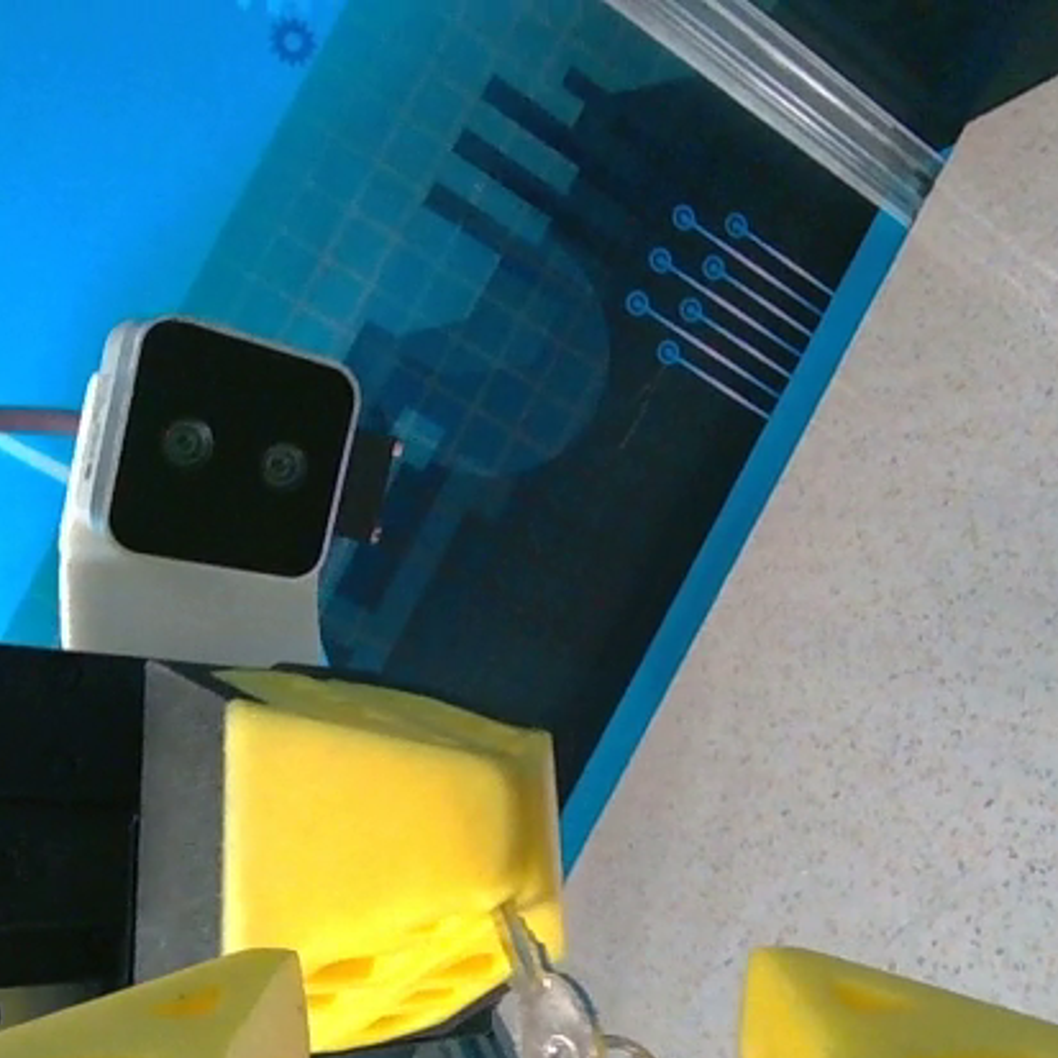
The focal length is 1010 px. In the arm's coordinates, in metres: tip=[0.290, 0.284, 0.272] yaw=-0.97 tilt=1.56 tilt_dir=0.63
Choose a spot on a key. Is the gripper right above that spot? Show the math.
Key: pixel (554, 1025)
Spot straight below the gripper: right of the picture
Error right in the picture: about -0.009 m
Error up in the picture: about 0.007 m
Picture right, in the arm's axes = (cos(yaw), sin(yaw)) = (cos(-0.97), sin(-0.97)) = (0.565, -0.825)
Picture up, in the arm's axes = (-sin(yaw), cos(yaw)) = (0.825, 0.565)
Move = error right * picture right + error up * picture up = -0.009 * (0.565, -0.825) + 0.007 * (0.825, 0.565) = (0.001, 0.011) m
Target = tip + move = (0.290, 0.284) + (0.001, 0.011) = (0.291, 0.295) m
Distance to move = sqrt(0.001^2 + 0.011^2) = 0.011 m
Lined up (within 0.02 m)? 0.011 < 0.02, so yes
